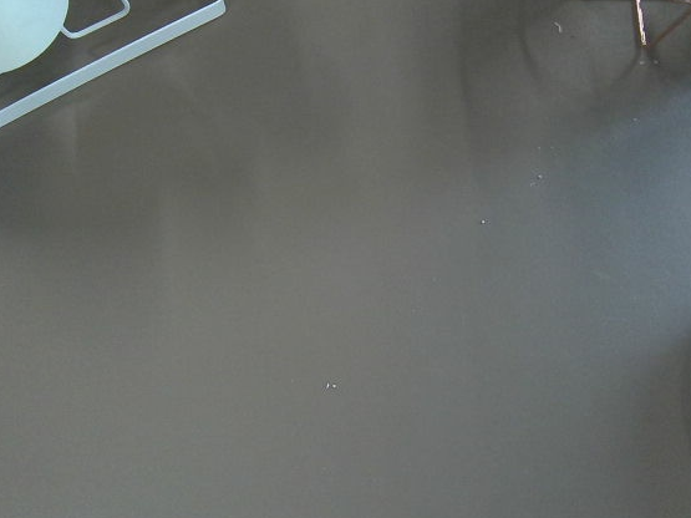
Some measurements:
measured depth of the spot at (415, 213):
37.4 cm
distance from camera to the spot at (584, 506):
35.1 cm
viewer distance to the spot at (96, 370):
34.9 cm
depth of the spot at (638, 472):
35.6 cm
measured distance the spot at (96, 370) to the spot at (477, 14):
34.0 cm
